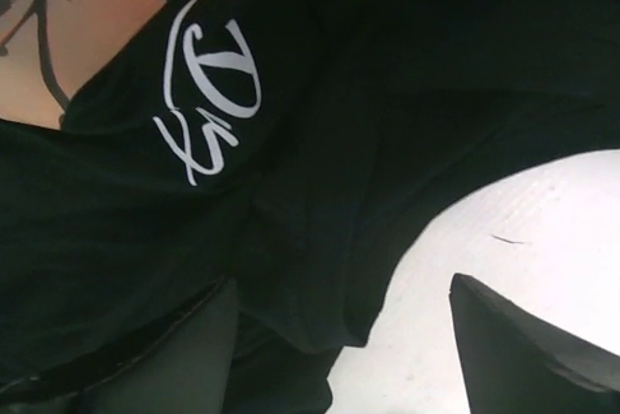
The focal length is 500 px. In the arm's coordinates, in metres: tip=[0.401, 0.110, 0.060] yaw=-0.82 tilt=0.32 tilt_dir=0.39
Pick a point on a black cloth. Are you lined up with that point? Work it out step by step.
Black cloth: at (432, 61)
Spot straight below the gripper: (336, 248)
Offset right in the picture ~ 0.032 m
Offset up in the picture ~ 0.056 m
Picture right, in the arm's axes = (cos(yaw), sin(yaw)) = (cos(-0.82), sin(-0.82)) = (0.682, -0.731)
Picture up, in the arm's axes = (-sin(yaw), cos(yaw)) = (0.731, 0.682)
Move = offset right * picture right + offset up * picture up = 0.032 * (0.682, -0.731) + 0.056 * (0.731, 0.682) = (0.063, 0.015) m
Goal = tip + move = (0.401, 0.110) + (0.063, 0.015) = (0.464, 0.125) m
Distance to move = sqrt(0.063**2 + 0.015**2) = 0.065 m
Lined up (within 0.02 m)? 0.065 >= 0.02, so no
